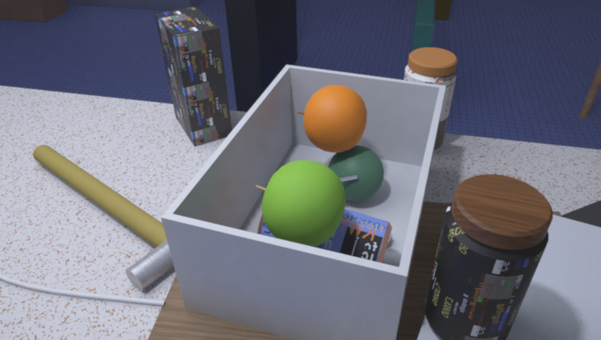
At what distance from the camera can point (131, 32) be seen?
263.9 centimetres

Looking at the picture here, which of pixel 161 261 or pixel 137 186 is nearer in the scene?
pixel 161 261

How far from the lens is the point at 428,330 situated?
0.369m

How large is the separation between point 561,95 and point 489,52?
1.547ft

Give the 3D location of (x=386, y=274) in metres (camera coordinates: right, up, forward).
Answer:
(0.062, -0.075, 0.342)

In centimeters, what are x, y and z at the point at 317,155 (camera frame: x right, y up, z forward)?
(2.3, 2.0, 65.4)

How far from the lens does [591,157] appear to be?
0.645 m

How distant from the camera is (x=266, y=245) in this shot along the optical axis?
14.43 inches

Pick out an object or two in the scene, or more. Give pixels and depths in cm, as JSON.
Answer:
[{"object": "box", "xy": [195, 74], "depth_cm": 62.1}, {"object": "jar", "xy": [486, 257], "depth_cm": 29.1}, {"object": "ball", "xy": [359, 166], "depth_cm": 53.5}, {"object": "hammer", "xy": [119, 211], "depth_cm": 54.2}]

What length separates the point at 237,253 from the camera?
1.263ft

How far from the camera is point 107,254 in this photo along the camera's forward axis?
520 millimetres

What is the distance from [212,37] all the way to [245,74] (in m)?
1.178

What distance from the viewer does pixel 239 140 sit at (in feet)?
1.629

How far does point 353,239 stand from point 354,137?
0.128 m

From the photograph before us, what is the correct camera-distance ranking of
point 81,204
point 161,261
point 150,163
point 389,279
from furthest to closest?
point 150,163, point 81,204, point 161,261, point 389,279

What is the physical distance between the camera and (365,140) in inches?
25.00

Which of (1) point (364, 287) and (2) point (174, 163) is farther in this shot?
(2) point (174, 163)

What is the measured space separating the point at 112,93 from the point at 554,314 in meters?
2.028
